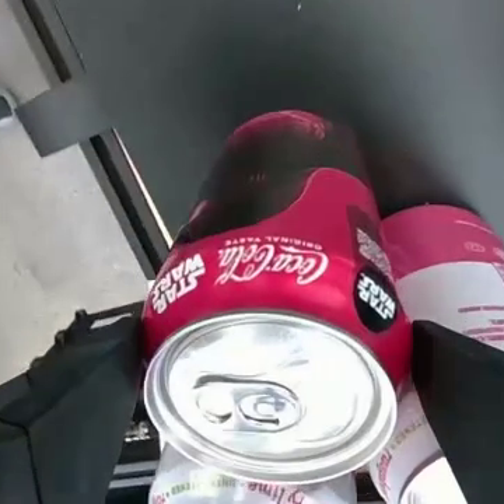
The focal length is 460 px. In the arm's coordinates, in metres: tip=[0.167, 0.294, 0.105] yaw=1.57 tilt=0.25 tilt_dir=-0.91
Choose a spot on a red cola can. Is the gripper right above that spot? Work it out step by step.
Red cola can: pixel (269, 322)
Spot straight below the gripper: (278, 332)
Offset right in the image ≈ -0.001 m
Offset up in the image ≈ 0.018 m
Image right, in the arm's axes = (cos(yaw), sin(yaw)) = (cos(1.57), sin(1.57)) = (0.001, 1.000)
Image up, in the arm's axes = (-sin(yaw), cos(yaw)) = (-1.000, 0.001)
Move = offset right × image right + offset up × image up = -0.001 × (0.001, 1.000) + 0.018 × (-1.000, 0.001) = (-0.018, -0.001) m
Target = tip + move = (0.167, 0.294) + (-0.018, -0.001) = (0.149, 0.293) m
Length of the move = √((-0.018)² + (-0.001)²) = 0.018 m
Lined up (within 0.02 m)? 0.018 < 0.02, so yes
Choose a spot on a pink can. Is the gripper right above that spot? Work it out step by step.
Pink can: pixel (494, 315)
Spot straight below the gripper: (278, 332)
Offset right in the image ≈ 0.056 m
Offset up in the image ≈ -0.003 m
Image right, in the arm's axes = (cos(yaw), sin(yaw)) = (cos(1.57), sin(1.57)) = (0.001, 1.000)
Image up, in the arm's axes = (-sin(yaw), cos(yaw)) = (-1.000, 0.001)
Move = offset right × image right + offset up × image up = 0.056 × (0.001, 1.000) + (-0.003) × (-1.000, 0.001) = (0.003, 0.056) m
Target = tip + move = (0.167, 0.294) + (0.003, 0.056) = (0.170, 0.350) m
Length of the move = √(0.003² + 0.056²) = 0.056 m
Lined up (within 0.02 m)? 0.056 ≥ 0.02, so no
